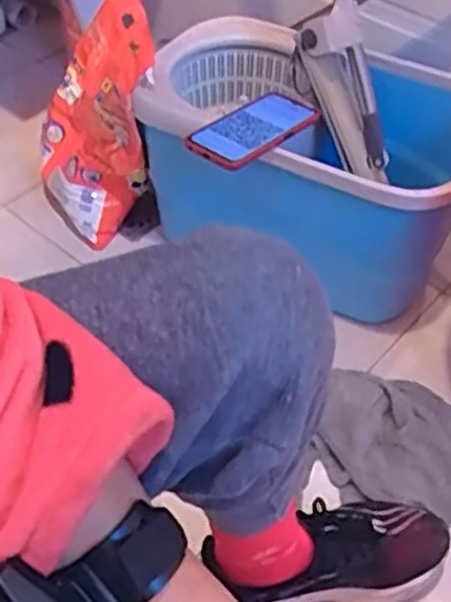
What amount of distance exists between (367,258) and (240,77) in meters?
0.393

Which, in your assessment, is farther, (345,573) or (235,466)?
(345,573)

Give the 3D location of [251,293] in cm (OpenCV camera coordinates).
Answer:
(1.3, -0.4, 38.8)

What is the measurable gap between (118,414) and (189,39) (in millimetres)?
826

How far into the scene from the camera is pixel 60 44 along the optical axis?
1.585 m

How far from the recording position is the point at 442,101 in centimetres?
102.2

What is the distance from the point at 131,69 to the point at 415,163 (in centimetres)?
44.5

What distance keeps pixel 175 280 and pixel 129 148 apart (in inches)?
27.44

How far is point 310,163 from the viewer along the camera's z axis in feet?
2.876

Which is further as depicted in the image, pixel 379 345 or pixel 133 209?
pixel 133 209

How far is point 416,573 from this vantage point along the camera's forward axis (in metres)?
0.766

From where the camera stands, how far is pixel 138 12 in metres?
1.041

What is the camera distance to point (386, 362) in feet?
3.378

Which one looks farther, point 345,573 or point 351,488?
point 351,488

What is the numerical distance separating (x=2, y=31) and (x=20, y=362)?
1.442 m

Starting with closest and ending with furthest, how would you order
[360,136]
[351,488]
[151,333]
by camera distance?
[151,333] → [351,488] → [360,136]

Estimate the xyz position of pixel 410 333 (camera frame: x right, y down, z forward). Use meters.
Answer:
(0.262, 0.046, 1.061)

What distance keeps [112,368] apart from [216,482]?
4.38 inches

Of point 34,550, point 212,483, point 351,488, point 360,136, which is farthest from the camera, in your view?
point 360,136

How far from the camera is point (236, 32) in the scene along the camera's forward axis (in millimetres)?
1099

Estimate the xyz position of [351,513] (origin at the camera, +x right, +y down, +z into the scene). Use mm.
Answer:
(129, 217, 783)

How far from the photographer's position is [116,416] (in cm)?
34.1

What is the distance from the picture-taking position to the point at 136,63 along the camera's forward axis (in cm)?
100.1
